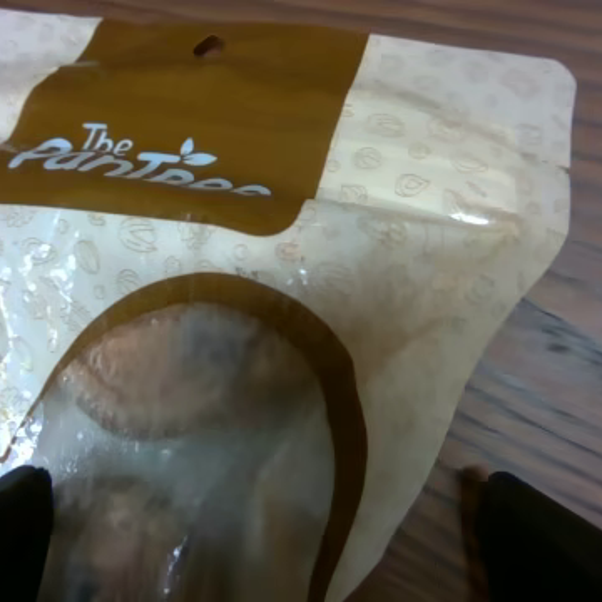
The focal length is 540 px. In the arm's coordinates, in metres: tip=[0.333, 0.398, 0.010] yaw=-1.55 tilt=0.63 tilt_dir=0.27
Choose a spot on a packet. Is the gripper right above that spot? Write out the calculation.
Packet: at (216, 243)
Spot straight below the gripper: (268, 497)
Offset right in the image ≈ -0.008 m
Offset up in the image ≈ 0.043 m
Image right, in the arm's axes = (cos(yaw), sin(yaw)) = (cos(-1.55), sin(-1.55)) = (0.021, -1.000)
Image up, in the arm's axes = (-sin(yaw), cos(yaw)) = (1.000, 0.021)
Move = offset right * image right + offset up * image up = -0.008 * (0.021, -1.000) + 0.043 * (1.000, 0.021) = (0.043, 0.009) m
Target = tip + move = (0.333, 0.398) + (0.043, 0.009) = (0.376, 0.407) m
Length of the move = sqrt(0.043^2 + 0.009^2) = 0.044 m
Lined up (within 0.02 m)? 0.044 >= 0.02, so no
